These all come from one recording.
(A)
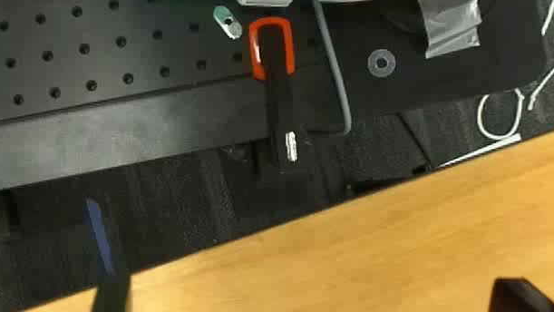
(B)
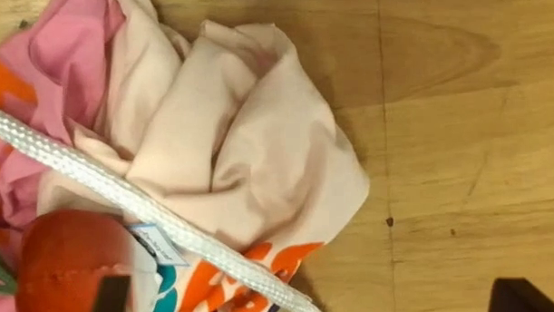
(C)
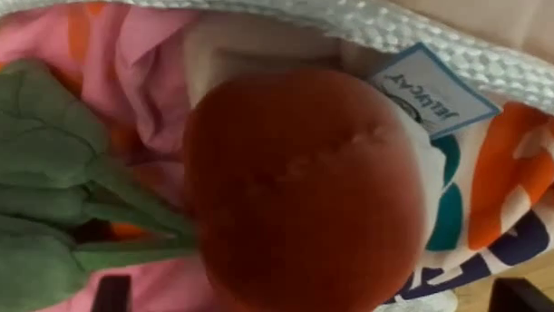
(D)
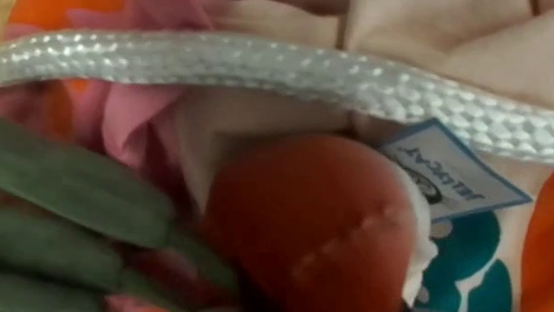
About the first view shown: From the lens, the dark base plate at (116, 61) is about 18 in away.
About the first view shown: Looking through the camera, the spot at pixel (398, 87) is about 19 in away.
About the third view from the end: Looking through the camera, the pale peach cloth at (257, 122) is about 14 in away.
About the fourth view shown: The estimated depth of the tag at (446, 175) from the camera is 7 in.
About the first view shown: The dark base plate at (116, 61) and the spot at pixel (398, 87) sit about 8 in from each other.
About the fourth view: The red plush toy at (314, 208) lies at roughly 5 in from the camera.
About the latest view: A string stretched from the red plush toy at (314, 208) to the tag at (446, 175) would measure 2 in.
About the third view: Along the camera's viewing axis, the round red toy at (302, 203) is 6 in out.
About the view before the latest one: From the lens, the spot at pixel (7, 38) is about 10 in away.
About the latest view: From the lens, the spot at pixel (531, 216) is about 7 in away.
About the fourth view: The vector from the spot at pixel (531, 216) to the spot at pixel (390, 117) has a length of 2 in.
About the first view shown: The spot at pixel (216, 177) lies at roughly 57 in from the camera.
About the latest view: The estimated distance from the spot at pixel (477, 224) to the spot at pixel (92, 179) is 4 in.
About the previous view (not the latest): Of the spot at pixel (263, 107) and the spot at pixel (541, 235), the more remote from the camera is the spot at pixel (541, 235).
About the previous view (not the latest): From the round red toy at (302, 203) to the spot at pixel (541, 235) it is 5 in.
